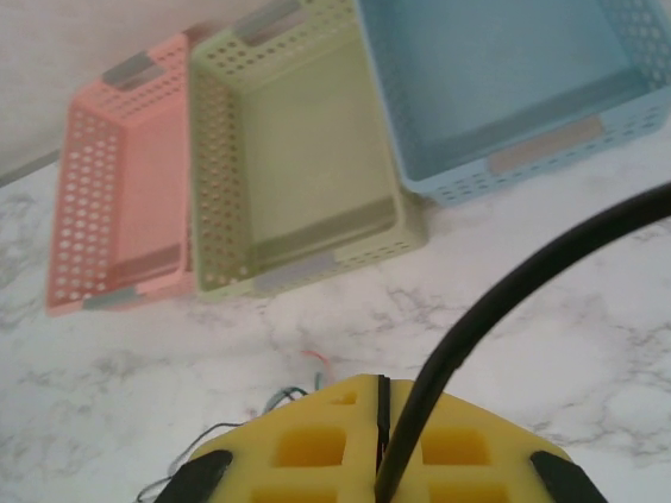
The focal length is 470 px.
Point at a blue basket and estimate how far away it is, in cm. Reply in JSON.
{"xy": [527, 51], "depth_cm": 43.8}
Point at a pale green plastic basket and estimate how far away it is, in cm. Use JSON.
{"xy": [300, 200], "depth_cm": 50.1}
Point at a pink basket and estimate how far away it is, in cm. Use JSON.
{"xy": [120, 256], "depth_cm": 59.7}
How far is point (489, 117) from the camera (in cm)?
43.6
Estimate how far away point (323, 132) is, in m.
0.514
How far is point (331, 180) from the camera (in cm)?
49.2
